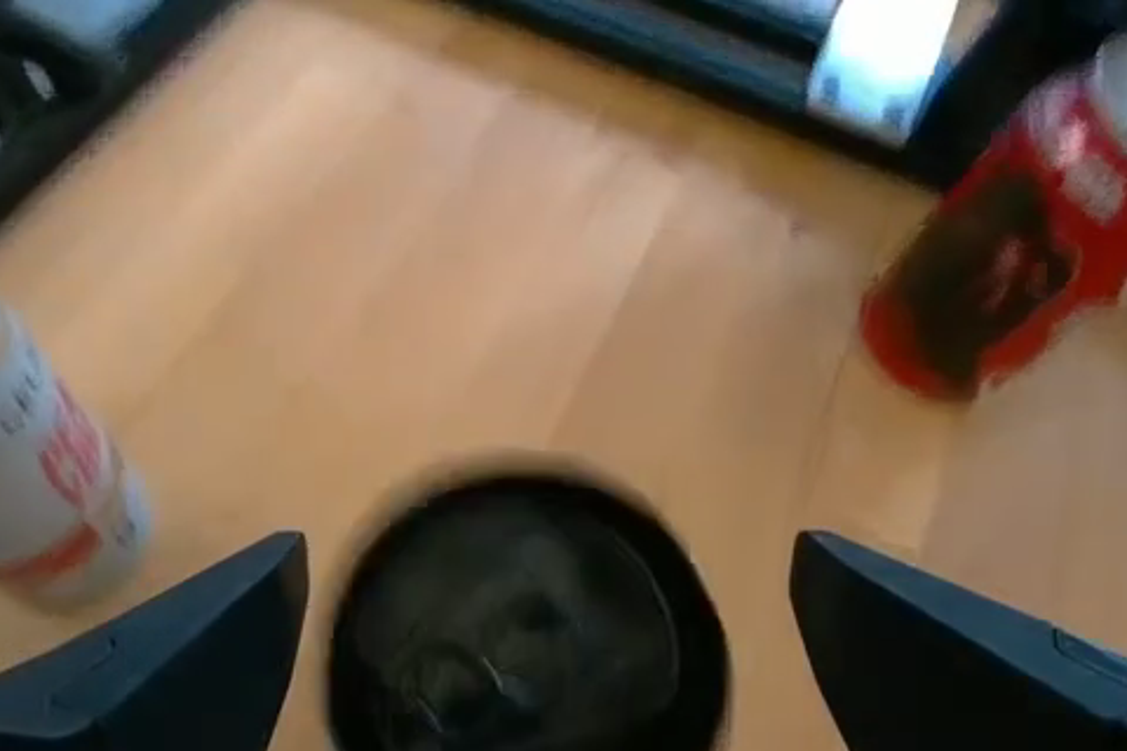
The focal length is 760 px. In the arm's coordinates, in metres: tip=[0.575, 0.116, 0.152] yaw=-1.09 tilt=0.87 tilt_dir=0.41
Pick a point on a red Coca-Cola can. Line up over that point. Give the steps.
Red Coca-Cola can: pixel (1078, 212)
Where the gripper would land: (466, 726)
Gap right in the picture ≈ 0.169 m
Gap up in the picture ≈ 0.126 m
Picture right, in the arm's axes = (cos(yaw), sin(yaw)) = (cos(-1.09), sin(-1.09)) = (0.462, -0.887)
Picture up, in the arm's axes = (-sin(yaw), cos(yaw)) = (0.887, 0.462)
Move = gap right × picture right + gap up × picture up = 0.169 × (0.462, -0.887) + 0.126 × (0.887, 0.462) = (0.190, -0.092) m
Target = tip + move = (0.575, 0.116) + (0.190, -0.092) = (0.765, 0.024) m
Length of the move = √(0.190² + (-0.092)²) = 0.211 m
Lined up before the move (within 0.02 m)? 0.211 ≥ 0.02, so no
